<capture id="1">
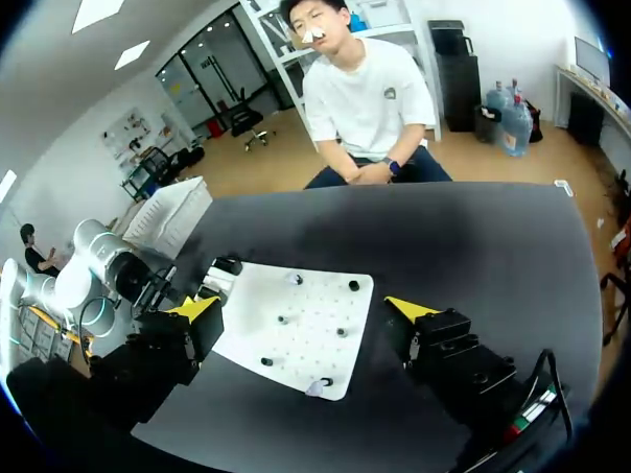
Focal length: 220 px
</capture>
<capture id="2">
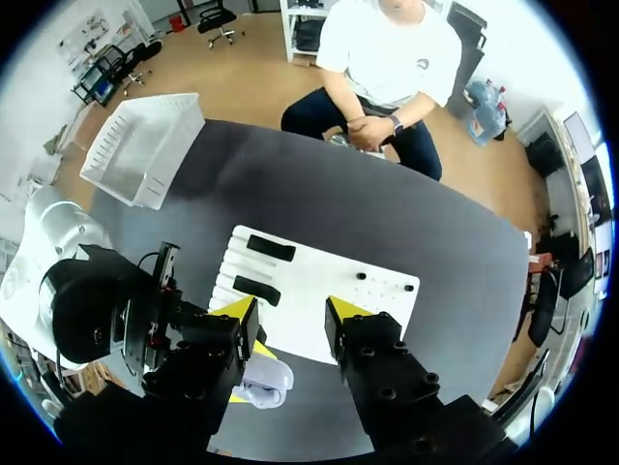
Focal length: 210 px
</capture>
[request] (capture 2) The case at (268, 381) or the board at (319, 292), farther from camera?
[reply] board
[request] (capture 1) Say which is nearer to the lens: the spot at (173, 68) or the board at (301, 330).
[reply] board at (301, 330)
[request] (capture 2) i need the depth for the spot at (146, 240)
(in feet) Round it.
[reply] 1
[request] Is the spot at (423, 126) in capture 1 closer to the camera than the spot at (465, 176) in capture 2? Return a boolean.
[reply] true
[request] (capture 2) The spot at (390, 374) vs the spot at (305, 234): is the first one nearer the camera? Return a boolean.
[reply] true
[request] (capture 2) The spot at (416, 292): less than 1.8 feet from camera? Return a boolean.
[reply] true
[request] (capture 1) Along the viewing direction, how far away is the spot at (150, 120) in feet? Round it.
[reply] 10
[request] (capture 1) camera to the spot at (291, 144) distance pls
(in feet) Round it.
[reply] 8
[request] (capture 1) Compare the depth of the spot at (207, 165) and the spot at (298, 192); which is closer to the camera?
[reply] spot at (298, 192)
